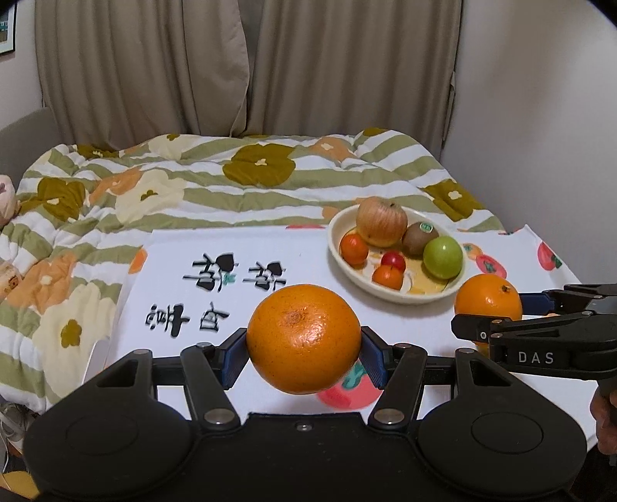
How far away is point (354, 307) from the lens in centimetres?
32.5

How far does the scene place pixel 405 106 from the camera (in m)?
1.245

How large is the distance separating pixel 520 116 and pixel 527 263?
0.798m

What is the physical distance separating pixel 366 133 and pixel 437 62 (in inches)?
22.80

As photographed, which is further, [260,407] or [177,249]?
[177,249]

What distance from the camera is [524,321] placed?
12.7 centimetres

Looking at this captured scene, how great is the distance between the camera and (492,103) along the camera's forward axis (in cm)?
89.0

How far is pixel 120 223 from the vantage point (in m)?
0.731

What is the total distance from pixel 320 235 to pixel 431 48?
4.387ft

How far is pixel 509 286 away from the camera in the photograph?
0.180 meters

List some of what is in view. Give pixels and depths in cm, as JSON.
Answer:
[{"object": "orange", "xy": [304, 339], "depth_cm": 12.1}, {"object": "fruit bowl", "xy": [397, 295], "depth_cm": 29.7}]

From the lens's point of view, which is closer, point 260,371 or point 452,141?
point 260,371

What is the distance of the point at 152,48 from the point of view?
854mm

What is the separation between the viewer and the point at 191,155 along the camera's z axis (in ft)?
3.490

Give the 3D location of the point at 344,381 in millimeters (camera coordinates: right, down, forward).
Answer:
(38, 107, 258)

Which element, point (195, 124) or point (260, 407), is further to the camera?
point (195, 124)

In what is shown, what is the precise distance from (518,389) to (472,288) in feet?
0.490

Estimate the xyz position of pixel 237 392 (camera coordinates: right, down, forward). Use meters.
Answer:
(-0.062, 0.114, 0.243)
